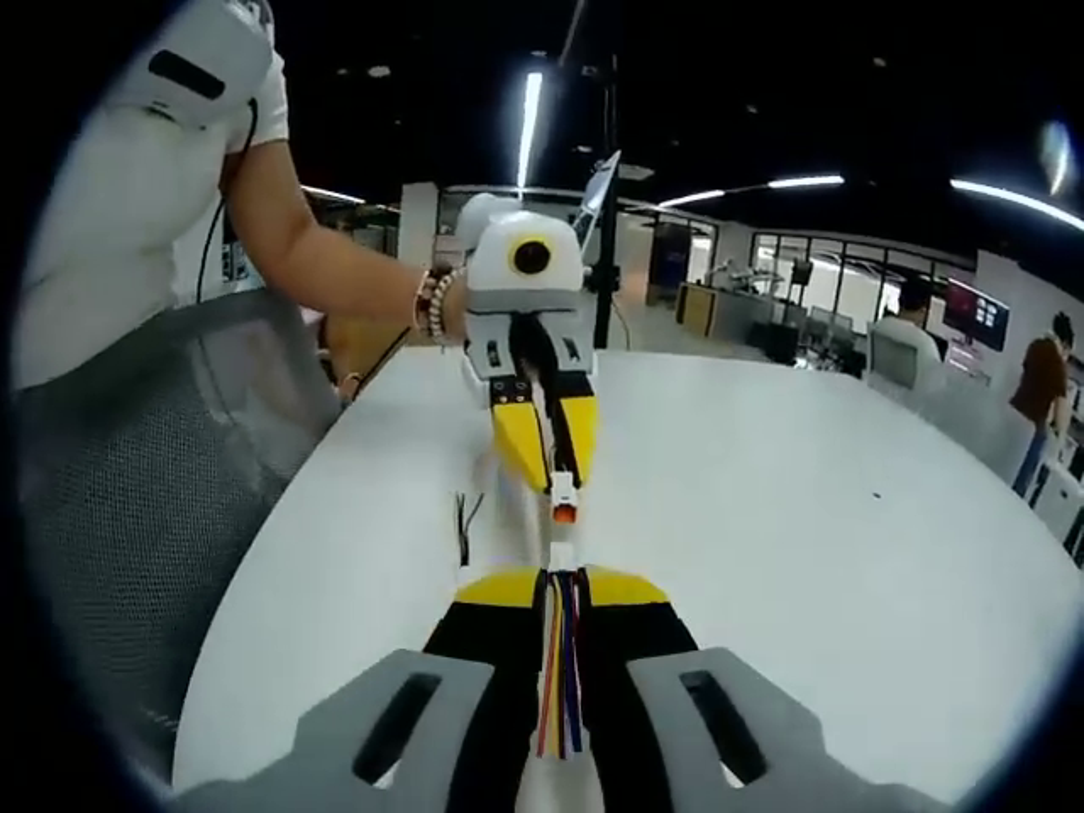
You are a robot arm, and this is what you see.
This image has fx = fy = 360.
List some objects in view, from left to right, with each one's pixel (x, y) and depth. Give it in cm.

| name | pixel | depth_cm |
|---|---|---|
| beaded bracelet | [431, 295] | 27.4 |
| black wire | [463, 520] | 24.0 |
| black metal pole | [605, 271] | 76.9 |
| reception desk | [722, 315] | 458.1 |
| gray mesh chair | [817, 324] | 435.6 |
| gray mesh chair | [842, 336] | 398.3 |

